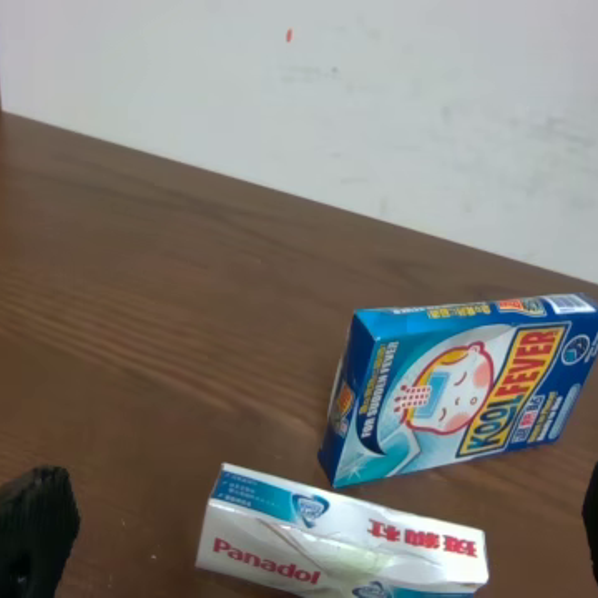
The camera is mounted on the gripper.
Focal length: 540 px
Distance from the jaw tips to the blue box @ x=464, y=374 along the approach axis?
About 17.5 cm along the axis.
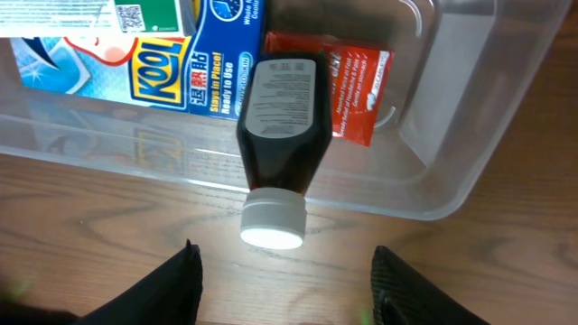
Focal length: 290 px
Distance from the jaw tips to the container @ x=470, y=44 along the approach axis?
About 10.8 cm along the axis.
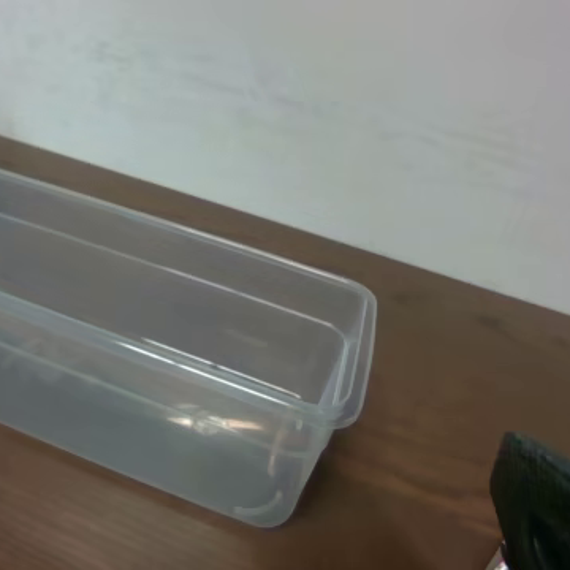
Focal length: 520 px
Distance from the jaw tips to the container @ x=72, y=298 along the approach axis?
About 27.8 cm along the axis.
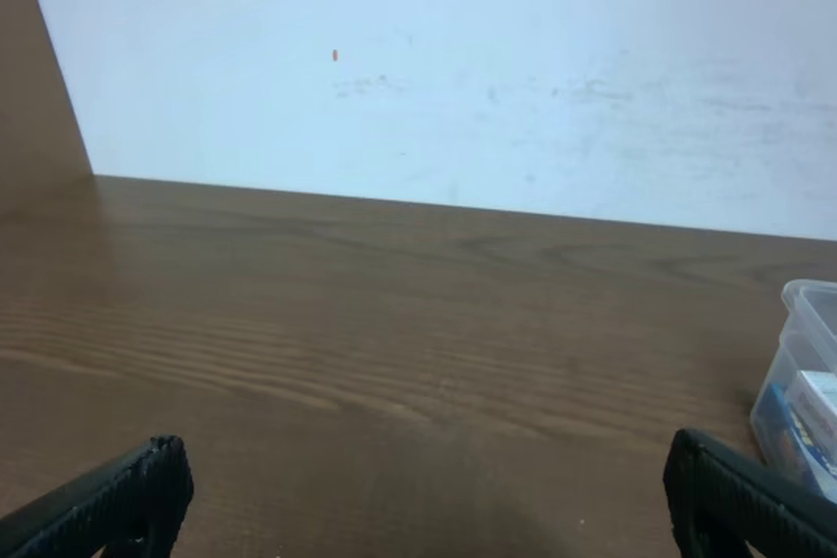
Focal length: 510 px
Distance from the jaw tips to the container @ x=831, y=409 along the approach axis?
About 13.6 cm along the axis.
